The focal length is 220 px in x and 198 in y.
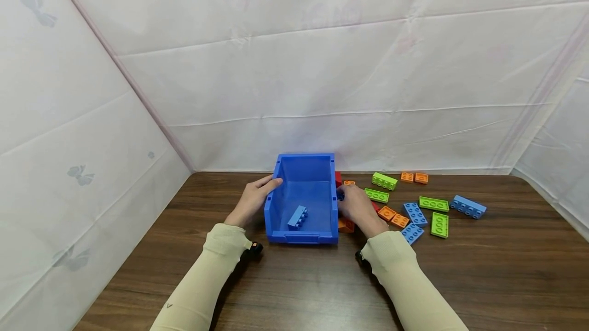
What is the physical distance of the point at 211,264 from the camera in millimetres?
382

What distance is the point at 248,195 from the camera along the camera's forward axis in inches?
18.71

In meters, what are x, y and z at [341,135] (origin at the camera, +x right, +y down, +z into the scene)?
(0.108, -0.090, 0.589)

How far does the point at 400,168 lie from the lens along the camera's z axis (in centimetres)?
64.7

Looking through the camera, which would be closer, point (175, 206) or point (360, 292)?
point (360, 292)

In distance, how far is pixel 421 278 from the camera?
347 mm

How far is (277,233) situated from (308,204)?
0.147 metres

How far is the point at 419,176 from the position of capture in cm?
62.3

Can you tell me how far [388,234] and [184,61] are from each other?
56.4 centimetres

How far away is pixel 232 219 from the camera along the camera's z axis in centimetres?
43.6

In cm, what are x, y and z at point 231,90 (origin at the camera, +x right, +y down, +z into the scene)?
(-16.7, -19.6, 51.6)

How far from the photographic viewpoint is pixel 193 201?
633 millimetres

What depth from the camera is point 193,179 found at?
0.713 m

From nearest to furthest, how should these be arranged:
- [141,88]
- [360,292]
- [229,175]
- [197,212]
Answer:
[360,292] < [141,88] < [197,212] < [229,175]

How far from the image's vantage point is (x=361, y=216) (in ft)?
1.412

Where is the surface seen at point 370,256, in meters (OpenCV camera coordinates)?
(0.126, 0.184, 0.395)

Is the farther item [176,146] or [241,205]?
[176,146]

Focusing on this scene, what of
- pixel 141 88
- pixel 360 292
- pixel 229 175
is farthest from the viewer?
pixel 229 175

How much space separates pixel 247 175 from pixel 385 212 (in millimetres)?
417

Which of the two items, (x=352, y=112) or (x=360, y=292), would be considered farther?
(x=352, y=112)

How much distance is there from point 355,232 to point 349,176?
0.682ft

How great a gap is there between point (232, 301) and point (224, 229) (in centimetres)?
15.5

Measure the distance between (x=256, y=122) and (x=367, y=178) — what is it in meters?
0.372
